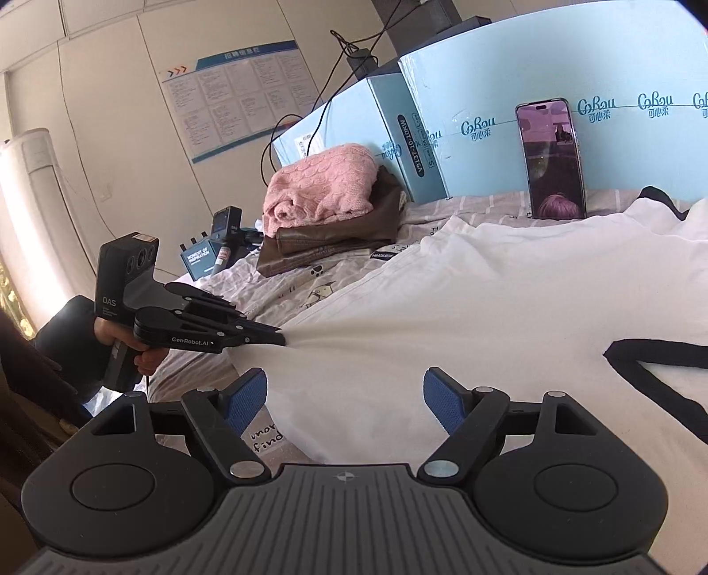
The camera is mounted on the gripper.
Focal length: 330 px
Distance between the surface at (99, 222) and the surface at (330, 178) please
Answer in a sentence.

A string stretched from the surface at (99, 222) to the surface at (330, 178) would measure 75.2 inches.

Distance, the surface at (186, 196) to the surface at (471, 234)? Answer in a sentence.

distance from the surface at (186, 196) to the surface at (471, 234) is roughly 82.0 inches

i need the depth for the surface at (148, 106)
Answer in a sentence.

The range from the camera to the surface at (148, 106) is 67.2 inches.

The surface at (186, 196) is how far from the camera? Answer in a sentence.

From the lens, the surface at (186, 196) is about 78.0 inches away.

Please tell me the depth of the surface at (572, 216) as seen from the camera. Answer in a sentence.

Judging by eye, the surface at (572, 216) is 12.8 inches from the camera.

The surface at (99, 222) or the surface at (471, 234), farther from camera? Answer in a sentence.

Between the surface at (471, 234) and the surface at (99, 222), the one that lies farther from the camera is the surface at (99, 222).

Which is farther from the spot the photo was taken from, the surface at (330, 178) or the surface at (444, 254)? Answer in a sentence.

Measured from the camera, the farther of the surface at (330, 178) and the surface at (444, 254) is the surface at (330, 178).

I'm wondering how far the surface at (572, 216) is from the surface at (444, 254). Answer in a sentence.

As the crow flies, the surface at (444, 254) to the surface at (572, 216) is 7.0 inches.

